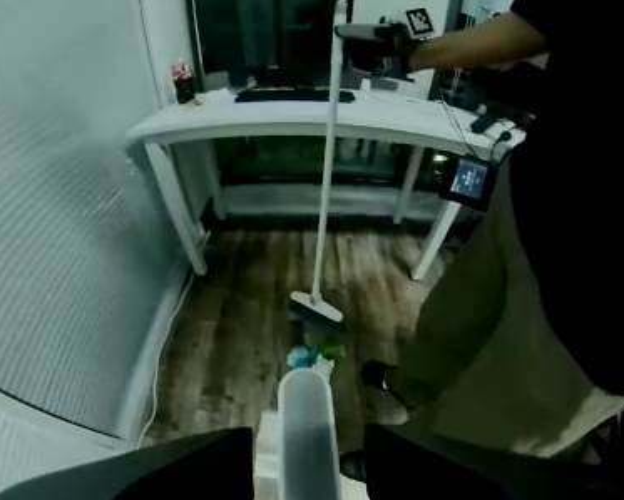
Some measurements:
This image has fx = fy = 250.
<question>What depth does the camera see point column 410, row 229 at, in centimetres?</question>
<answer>Close to 154.5 centimetres.</answer>
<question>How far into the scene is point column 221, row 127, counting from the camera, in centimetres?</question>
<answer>Looks like 74.0 centimetres.</answer>
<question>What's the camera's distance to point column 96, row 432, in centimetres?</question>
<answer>Its depth is about 45.9 centimetres.</answer>
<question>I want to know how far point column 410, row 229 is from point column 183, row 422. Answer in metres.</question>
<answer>About 1.549 metres.</answer>
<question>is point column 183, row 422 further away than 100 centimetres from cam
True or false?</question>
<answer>False.</answer>
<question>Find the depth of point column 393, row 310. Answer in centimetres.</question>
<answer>I'd say 108.4 centimetres.</answer>
